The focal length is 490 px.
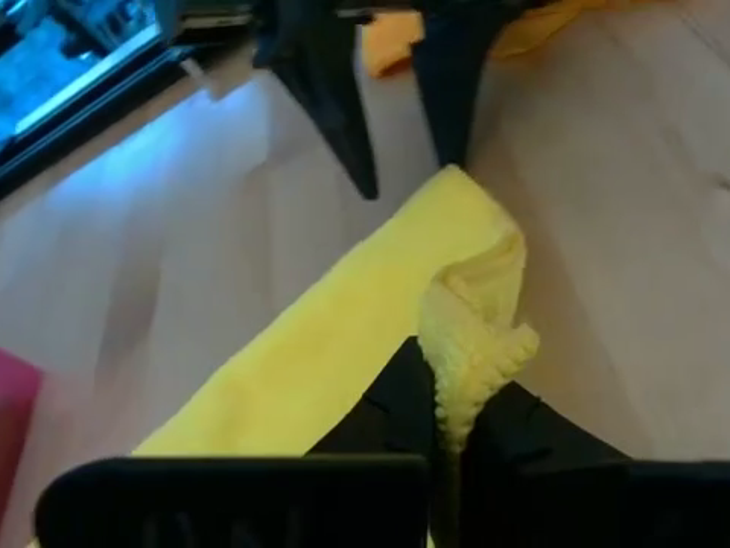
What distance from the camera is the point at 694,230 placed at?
17.4cm

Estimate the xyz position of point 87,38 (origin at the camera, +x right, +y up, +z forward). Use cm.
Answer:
(-103.9, 88.2, 189.8)

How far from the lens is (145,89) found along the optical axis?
1.612ft

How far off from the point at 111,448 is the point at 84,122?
1.235 ft

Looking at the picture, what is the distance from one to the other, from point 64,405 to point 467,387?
323mm

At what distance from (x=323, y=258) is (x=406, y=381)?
0.188 meters

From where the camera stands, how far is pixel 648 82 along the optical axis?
0.708 ft

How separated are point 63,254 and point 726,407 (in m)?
0.464

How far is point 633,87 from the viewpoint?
21.9 centimetres

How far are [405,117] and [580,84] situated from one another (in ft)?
0.320

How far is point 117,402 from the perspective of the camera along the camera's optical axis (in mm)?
293

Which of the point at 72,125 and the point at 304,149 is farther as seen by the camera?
the point at 72,125

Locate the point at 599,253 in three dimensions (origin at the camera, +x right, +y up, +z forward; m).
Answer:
(0.093, 0.008, 0.189)

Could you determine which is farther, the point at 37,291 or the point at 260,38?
the point at 37,291

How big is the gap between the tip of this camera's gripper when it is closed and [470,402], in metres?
0.034

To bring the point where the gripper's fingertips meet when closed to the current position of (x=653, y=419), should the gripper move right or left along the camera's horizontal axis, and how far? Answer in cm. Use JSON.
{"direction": "right", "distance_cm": 7.7}

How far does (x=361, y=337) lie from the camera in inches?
8.53

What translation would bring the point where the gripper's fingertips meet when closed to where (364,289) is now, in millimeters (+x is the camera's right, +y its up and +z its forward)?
(-16, 13, 117)

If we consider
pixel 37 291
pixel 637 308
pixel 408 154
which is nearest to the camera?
pixel 637 308

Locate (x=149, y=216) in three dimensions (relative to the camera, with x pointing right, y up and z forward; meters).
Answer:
(-0.164, 0.043, 0.384)

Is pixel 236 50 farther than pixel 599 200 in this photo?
Yes

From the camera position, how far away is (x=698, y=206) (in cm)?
17.8

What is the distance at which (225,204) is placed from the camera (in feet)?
1.113

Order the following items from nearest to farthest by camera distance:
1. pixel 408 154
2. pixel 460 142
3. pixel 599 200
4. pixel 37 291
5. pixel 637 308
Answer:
1. pixel 637 308
2. pixel 599 200
3. pixel 460 142
4. pixel 408 154
5. pixel 37 291

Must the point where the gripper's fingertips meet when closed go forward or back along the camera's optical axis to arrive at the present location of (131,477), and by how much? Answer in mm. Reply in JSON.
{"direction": "back", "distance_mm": 73}

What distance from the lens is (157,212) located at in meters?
0.380

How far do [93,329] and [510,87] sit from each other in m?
0.310
